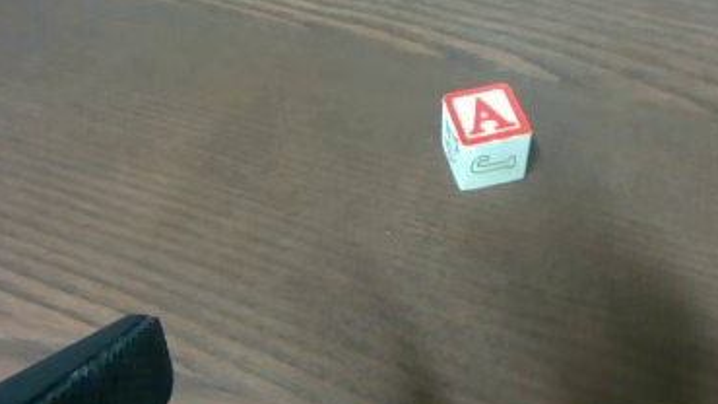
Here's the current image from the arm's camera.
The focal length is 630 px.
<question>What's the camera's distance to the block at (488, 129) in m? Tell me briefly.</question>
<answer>Roughly 0.25 m.</answer>
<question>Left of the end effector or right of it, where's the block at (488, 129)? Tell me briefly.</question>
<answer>That's right.</answer>
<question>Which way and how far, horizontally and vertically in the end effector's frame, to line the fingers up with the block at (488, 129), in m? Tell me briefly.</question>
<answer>You'd move 0.01 m to the right and 0.04 m down.</answer>
